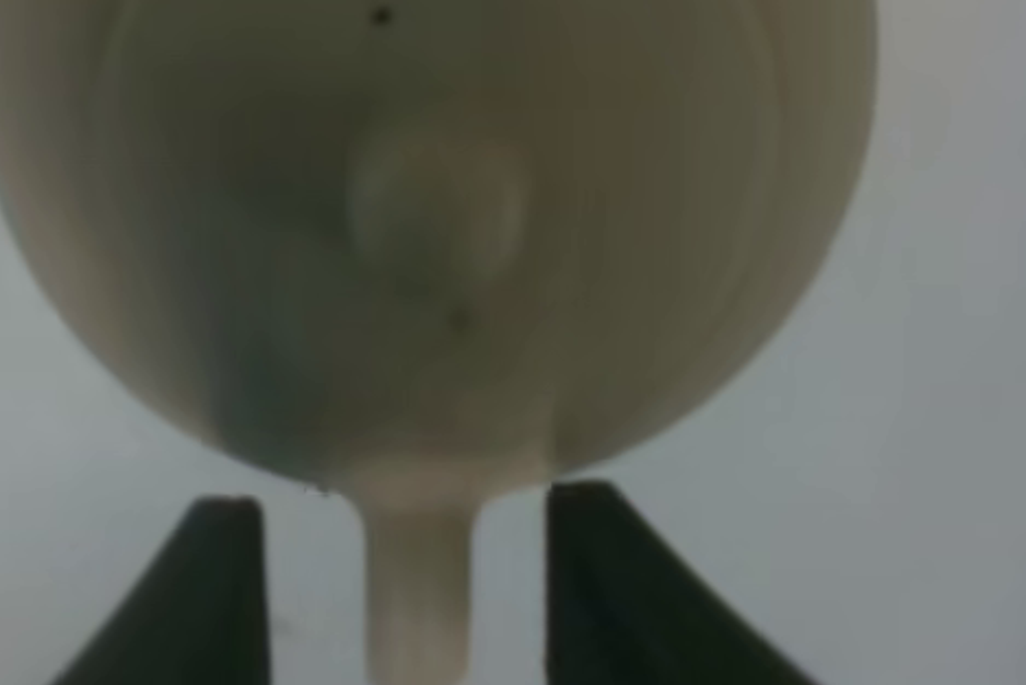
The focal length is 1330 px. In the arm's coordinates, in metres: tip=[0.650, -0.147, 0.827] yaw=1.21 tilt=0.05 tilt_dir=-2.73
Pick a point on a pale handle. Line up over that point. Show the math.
Pale handle: pixel (416, 552)
Spot straight below the gripper: (373, 528)
Offset right in the image ≈ 0.004 m
Offset up in the image ≈ -0.004 m
Image right, in the arm's axes = (cos(yaw), sin(yaw)) = (cos(1.21), sin(1.21)) = (0.353, 0.936)
Image up, in the arm's axes = (-sin(yaw), cos(yaw)) = (-0.936, 0.353)
Move = offset right * image right + offset up * image up = 0.004 * (0.353, 0.936) + (-0.004) * (-0.936, 0.353) = (0.005, 0.002) m
New position = tip + move = (0.650, -0.147) + (0.005, 0.002) = (0.655, -0.145) m
Length of the move = sqrt(0.005^2 + 0.002^2) = 0.005 m
Lined up before the move (within 0.02 m)? 0.005 < 0.02, so yes
